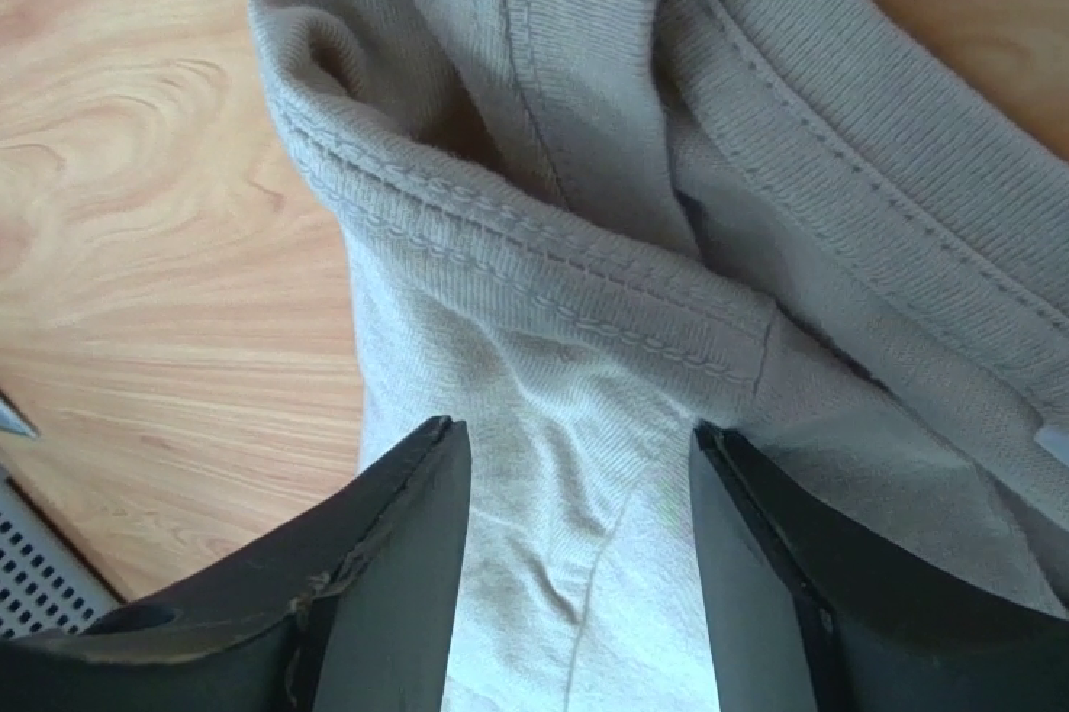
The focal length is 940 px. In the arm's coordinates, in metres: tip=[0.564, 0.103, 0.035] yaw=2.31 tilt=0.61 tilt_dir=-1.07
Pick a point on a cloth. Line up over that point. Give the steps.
Cloth: at (701, 216)
Where the gripper would land: (581, 411)
Offset right in the picture ≈ 0.015 m
Offset up in the picture ≈ 0.042 m
Picture right, in the arm's axes = (cos(yaw), sin(yaw)) = (cos(2.31), sin(2.31)) = (-0.674, 0.739)
Picture up, in the arm's axes = (-sin(yaw), cos(yaw)) = (-0.739, -0.674)
Move = offset right · picture right + offset up · picture up = 0.015 · (-0.674, 0.739) + 0.042 · (-0.739, -0.674) = (-0.041, -0.017) m
Goal = tip + move = (0.564, 0.103) + (-0.041, -0.017) = (0.523, 0.086) m
Distance to move = √((-0.041)² + (-0.017)²) = 0.044 m
Lined up before moving (within 0.02 m)? 0.044 ≥ 0.02, so no
